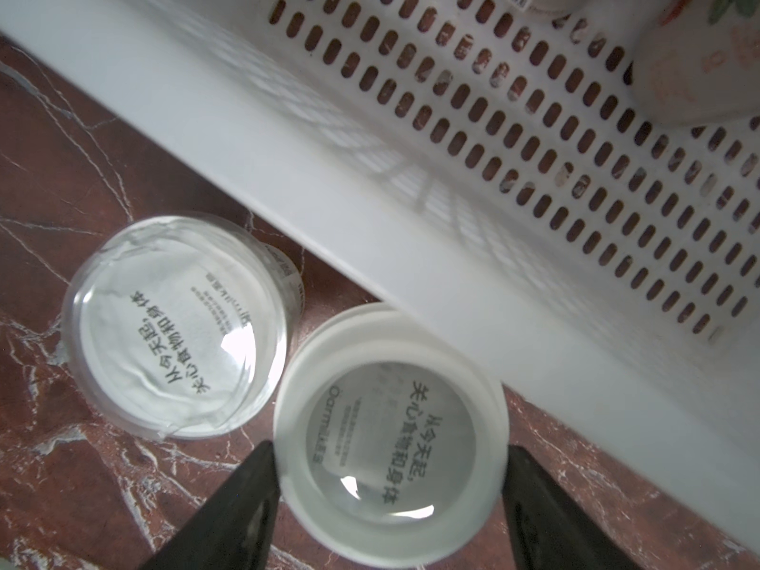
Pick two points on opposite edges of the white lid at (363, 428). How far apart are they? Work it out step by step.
Physical span ≈ 6.7 cm
Edge pixels: (284, 373), (488, 517)
Span in the image = √((488 - 284)² + (517 - 373)²) = 250 px
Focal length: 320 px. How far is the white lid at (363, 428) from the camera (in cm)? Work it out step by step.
Distance = focal length × physical span / span in the image = 320 × 6.7 / 250 = 8.6 cm
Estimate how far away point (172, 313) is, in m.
0.109
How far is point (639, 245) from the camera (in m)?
0.150
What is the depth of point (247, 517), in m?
0.076
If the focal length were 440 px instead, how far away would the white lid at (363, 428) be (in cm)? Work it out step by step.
Distance = focal length × physical span / span in the image = 440 × 6.7 / 250 = 11.8 cm
